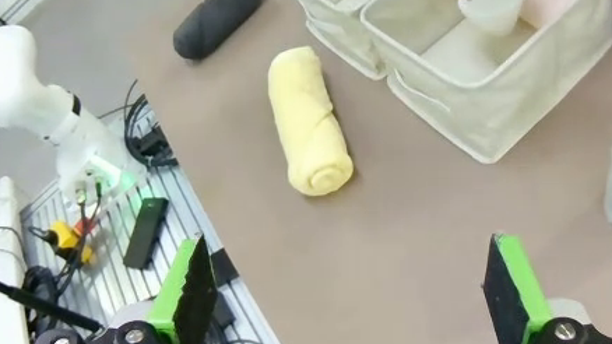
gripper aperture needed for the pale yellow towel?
76 millimetres

